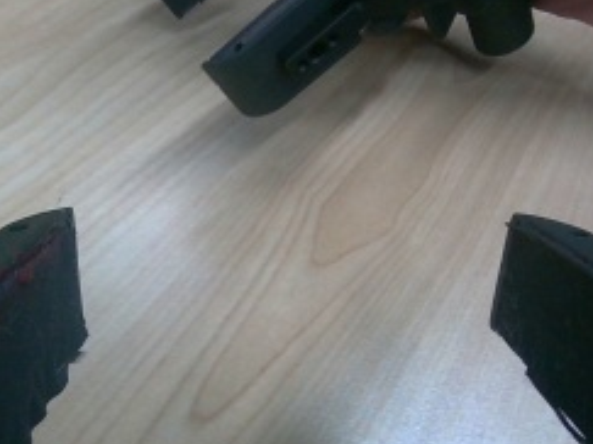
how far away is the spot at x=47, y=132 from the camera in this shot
169 mm.
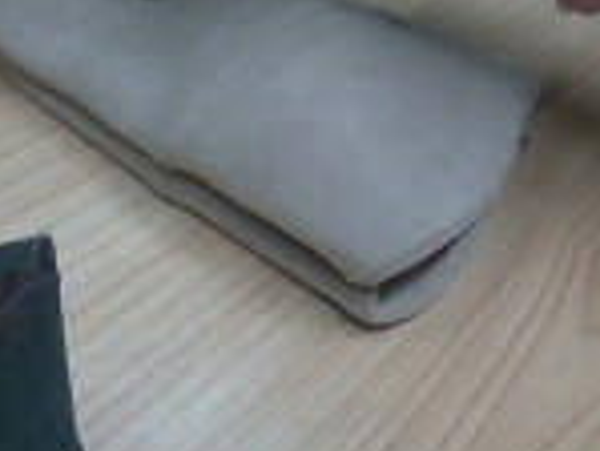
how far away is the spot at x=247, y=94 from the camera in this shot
193 mm.
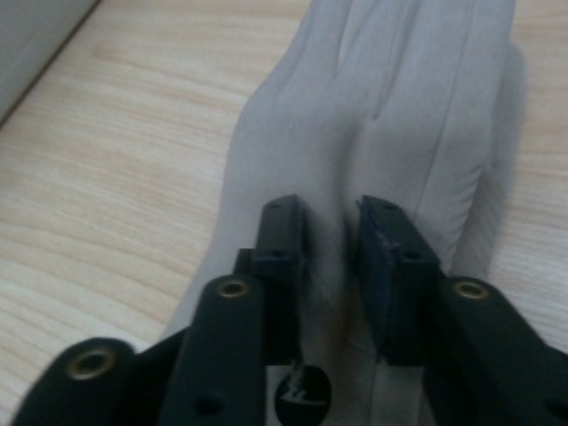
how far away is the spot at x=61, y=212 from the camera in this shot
171 mm.
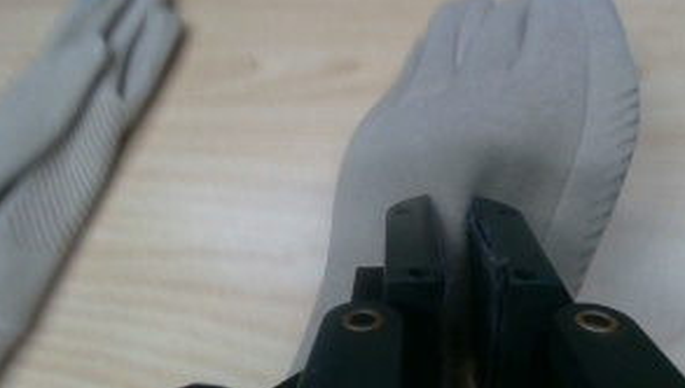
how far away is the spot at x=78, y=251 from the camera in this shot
218 mm.
